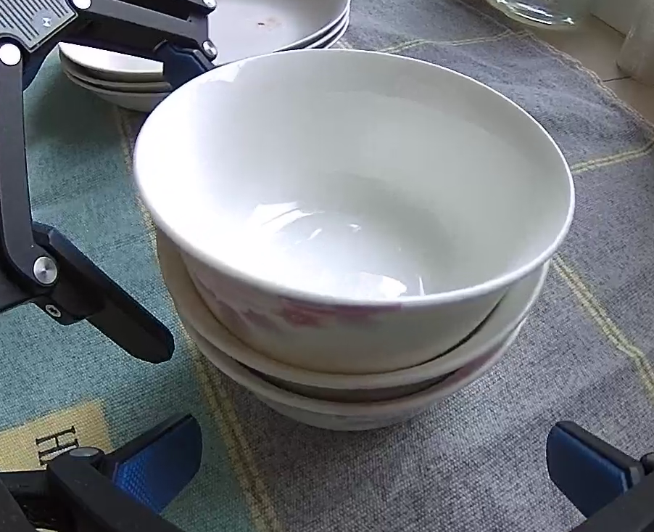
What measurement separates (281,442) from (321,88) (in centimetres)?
11.9

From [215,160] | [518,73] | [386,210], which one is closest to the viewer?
[215,160]

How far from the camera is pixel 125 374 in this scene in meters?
0.192

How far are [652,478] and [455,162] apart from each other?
0.116 m

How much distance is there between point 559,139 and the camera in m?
0.289

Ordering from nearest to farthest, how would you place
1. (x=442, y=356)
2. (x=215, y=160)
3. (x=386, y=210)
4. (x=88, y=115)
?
(x=442, y=356) → (x=215, y=160) → (x=386, y=210) → (x=88, y=115)

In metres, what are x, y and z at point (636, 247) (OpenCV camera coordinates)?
(0.152, -0.011, 0.236)

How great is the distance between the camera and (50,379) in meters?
0.189

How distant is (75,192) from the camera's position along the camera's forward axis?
25.2 centimetres

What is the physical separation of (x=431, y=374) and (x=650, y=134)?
0.273 meters

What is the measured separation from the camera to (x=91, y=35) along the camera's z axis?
0.162 meters

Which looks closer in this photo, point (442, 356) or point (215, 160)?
point (442, 356)

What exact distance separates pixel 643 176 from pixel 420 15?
219mm

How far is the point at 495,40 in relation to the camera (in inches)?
14.58

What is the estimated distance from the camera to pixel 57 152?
27.3cm

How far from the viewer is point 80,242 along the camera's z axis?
0.232 m

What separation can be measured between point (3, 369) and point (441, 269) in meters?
0.176

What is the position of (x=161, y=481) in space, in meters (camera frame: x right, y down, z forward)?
(-0.038, 0.047, 0.111)

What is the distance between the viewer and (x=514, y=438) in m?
0.174

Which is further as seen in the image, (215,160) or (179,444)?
(215,160)

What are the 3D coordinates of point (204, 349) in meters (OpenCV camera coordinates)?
(-0.031, 0.021, 0.134)

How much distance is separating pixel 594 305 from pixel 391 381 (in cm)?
13.9

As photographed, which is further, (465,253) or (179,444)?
(465,253)
